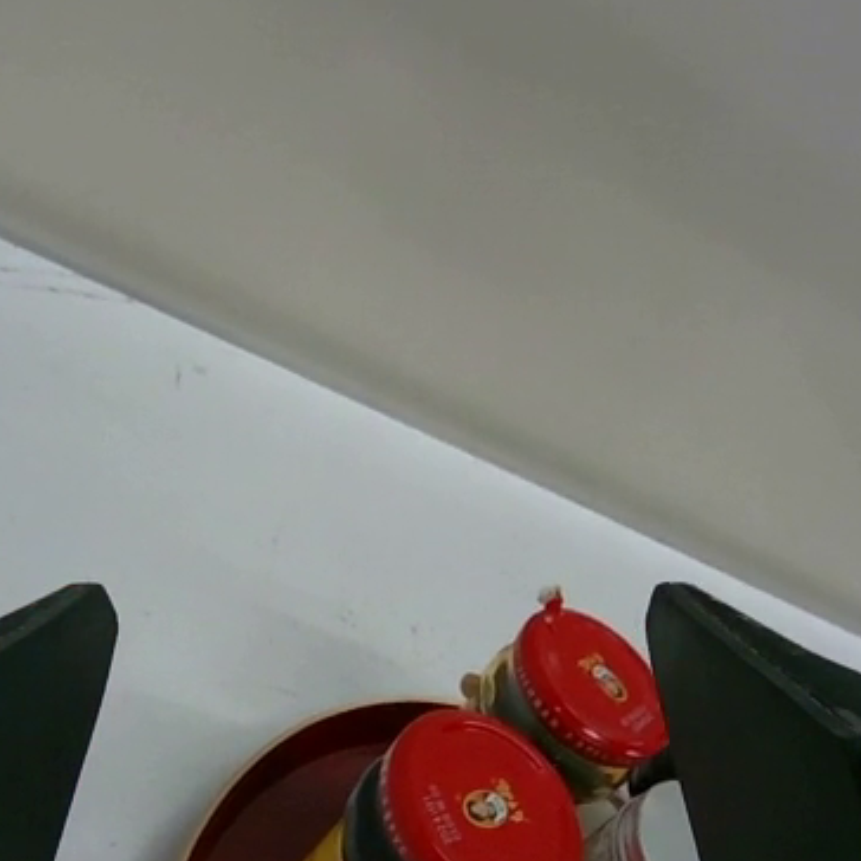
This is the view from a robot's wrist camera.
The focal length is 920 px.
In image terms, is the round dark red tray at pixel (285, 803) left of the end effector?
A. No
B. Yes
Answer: B
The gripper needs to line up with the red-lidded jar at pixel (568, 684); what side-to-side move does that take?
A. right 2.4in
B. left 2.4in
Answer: A
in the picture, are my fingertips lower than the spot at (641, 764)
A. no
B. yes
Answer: A
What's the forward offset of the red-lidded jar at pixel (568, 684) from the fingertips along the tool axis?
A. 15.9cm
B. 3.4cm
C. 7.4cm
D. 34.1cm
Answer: C
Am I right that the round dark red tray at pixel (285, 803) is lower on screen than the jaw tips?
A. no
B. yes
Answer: B
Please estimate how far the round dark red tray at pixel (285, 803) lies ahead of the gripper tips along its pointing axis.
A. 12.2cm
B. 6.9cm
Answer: B
